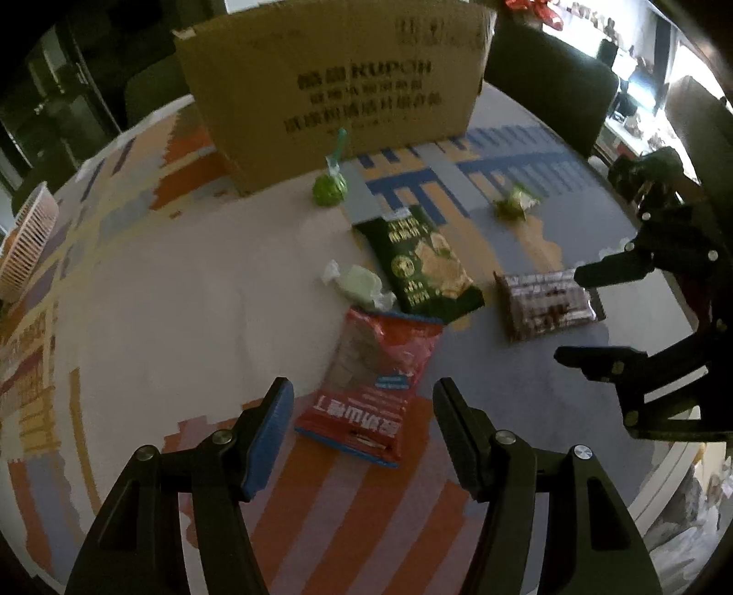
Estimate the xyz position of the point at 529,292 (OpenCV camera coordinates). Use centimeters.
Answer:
(10.5, -1.2, 15.5)

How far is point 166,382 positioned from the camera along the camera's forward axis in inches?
5.77

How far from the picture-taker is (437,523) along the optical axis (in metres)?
0.115

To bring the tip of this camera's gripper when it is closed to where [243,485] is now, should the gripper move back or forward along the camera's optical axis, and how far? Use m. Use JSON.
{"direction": "back", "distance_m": 0.072}

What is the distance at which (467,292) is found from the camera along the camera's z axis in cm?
15.6

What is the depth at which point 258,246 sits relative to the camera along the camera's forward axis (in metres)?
0.181

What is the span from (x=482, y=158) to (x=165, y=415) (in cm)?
32.2

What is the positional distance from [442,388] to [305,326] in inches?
3.46

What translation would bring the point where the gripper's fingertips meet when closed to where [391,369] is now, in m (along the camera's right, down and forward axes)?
(0.014, -0.007, 0.003)

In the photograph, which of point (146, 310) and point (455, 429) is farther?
point (146, 310)

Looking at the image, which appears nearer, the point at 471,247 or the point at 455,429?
the point at 455,429

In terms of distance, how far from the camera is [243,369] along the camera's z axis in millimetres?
150

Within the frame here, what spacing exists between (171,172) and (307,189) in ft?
0.600

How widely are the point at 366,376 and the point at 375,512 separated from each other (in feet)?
0.245

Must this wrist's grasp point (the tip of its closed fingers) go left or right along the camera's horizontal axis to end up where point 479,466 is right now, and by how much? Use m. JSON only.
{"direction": "right", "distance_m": 0.032}

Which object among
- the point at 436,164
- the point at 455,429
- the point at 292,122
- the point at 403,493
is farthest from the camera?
the point at 436,164

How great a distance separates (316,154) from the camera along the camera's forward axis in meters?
0.193

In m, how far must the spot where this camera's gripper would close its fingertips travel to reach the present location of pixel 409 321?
0.041

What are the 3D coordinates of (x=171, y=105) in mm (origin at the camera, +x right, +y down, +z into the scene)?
(-371, -396, 337)

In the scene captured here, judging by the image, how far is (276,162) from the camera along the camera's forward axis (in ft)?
0.603

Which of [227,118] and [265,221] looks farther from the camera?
[265,221]

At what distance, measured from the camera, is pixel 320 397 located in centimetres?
13.2

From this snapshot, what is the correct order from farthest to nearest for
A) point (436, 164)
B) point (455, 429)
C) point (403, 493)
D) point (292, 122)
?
point (436, 164)
point (292, 122)
point (403, 493)
point (455, 429)

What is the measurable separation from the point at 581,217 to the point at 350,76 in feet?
0.737

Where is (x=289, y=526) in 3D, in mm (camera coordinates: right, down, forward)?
(-40, 116, 116)

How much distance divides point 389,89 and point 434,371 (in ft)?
0.632

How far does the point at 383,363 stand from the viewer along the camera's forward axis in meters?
0.135
